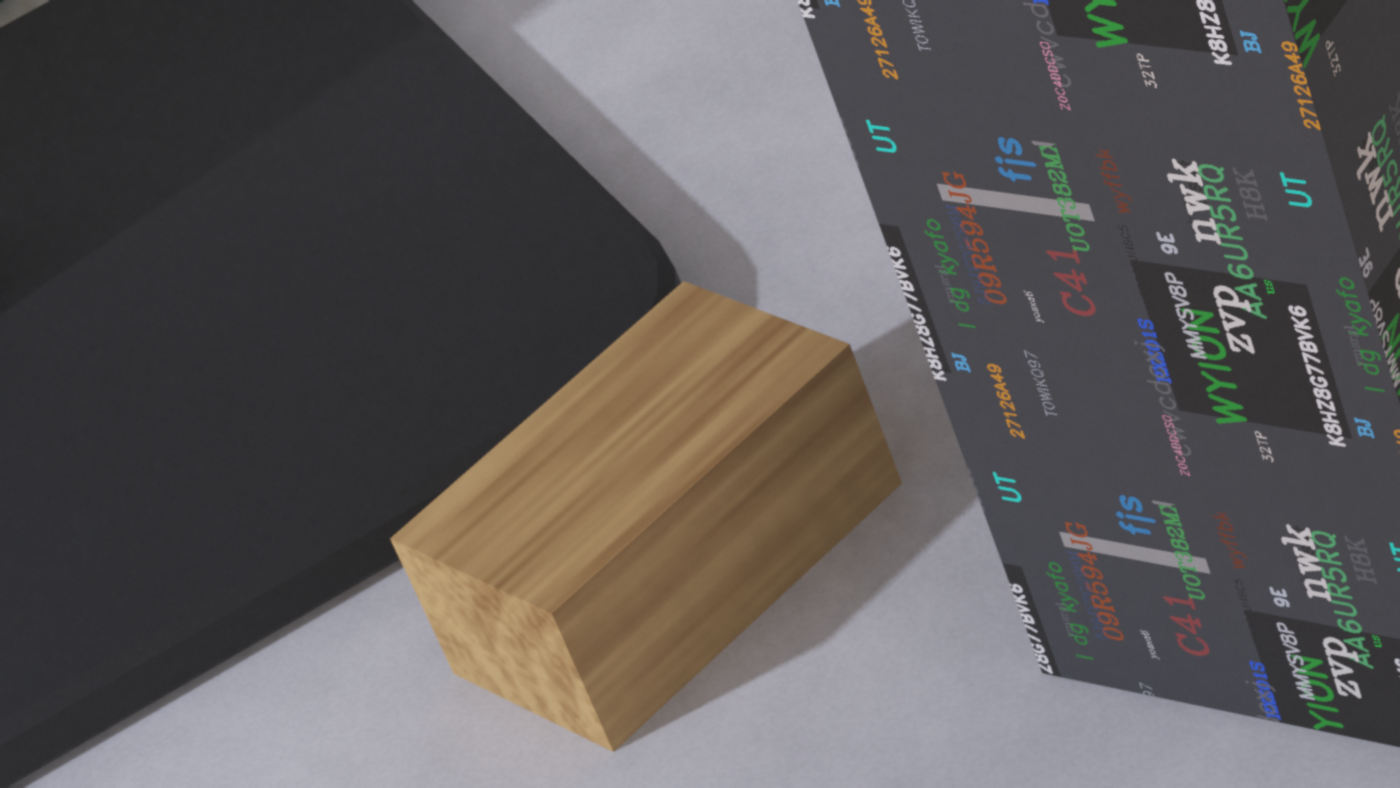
camera to the block seen at (648, 512) distance pls
Use m. Digits only.
=> 0.583
the depth at the spot at (463, 86), in m? Digits only.
=> 0.700
Let me know the depth of the spot at (158, 250). Use m. Digits only.
=> 0.691
Please tell me the depth of the spot at (1173, 771) as seen from the camera. Use m. Digits only.
=> 0.554
Estimate the distance between the camera and the spot at (895, 282). Use m. Digits only.
=> 0.645
Not the pixel distance, the real one: how far is the block seen at (648, 512) from the spot at (284, 218), in m? Digits only.
=> 0.125
Can you tell how far the spot at (284, 218) is from the camera, in m? Digits only.
=> 0.687
